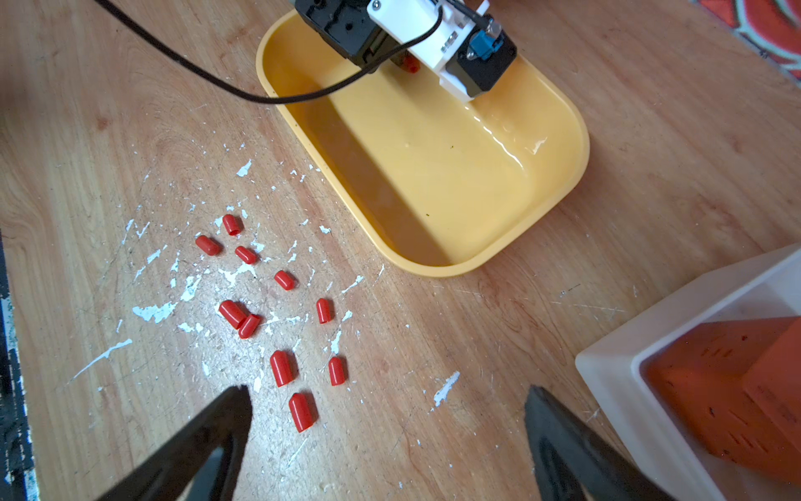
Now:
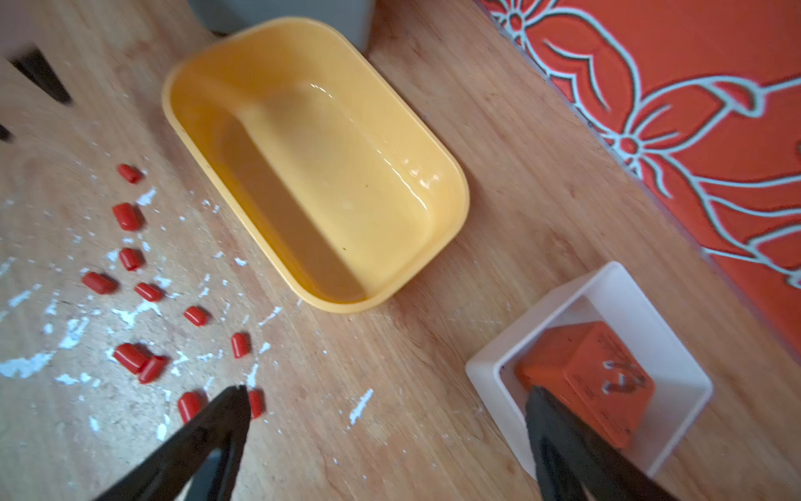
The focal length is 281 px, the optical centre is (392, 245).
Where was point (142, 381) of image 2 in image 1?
[241, 336]
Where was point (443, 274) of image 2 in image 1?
[545, 248]
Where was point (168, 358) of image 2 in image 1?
[262, 317]
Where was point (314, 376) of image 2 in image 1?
[396, 350]
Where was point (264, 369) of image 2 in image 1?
[347, 337]
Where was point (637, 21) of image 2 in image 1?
out of view
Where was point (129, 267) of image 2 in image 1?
[231, 232]
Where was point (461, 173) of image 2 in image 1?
[580, 122]
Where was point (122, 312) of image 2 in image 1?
[226, 272]
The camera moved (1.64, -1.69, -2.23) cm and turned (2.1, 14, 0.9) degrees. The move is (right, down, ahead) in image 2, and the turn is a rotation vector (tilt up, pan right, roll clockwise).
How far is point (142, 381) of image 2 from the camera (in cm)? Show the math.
Same point in image 1: (241, 336)
Lens distortion: small, but non-square pixels can throw off triangulation
Depth ≈ 20.8 cm
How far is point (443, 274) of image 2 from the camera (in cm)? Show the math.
Same point in image 1: (545, 248)
Lens distortion: small
With the camera's turn undone = (545, 248) rotated by (-2.1, -14, -0.9) degrees = (465, 256)
Parallax in x = 465 − 443 = 22 px
Pixels from centre = 465 − 392 = 73 px
Depth = (focal length × move right − pixels from centre × move ahead) ÷ parallax = (281 × 1.64 − 73 × (-2.23)) ÷ 22 = (460.84 − (-162.79)) ÷ 22 = 623.63 ÷ 22 = 28.3 cm
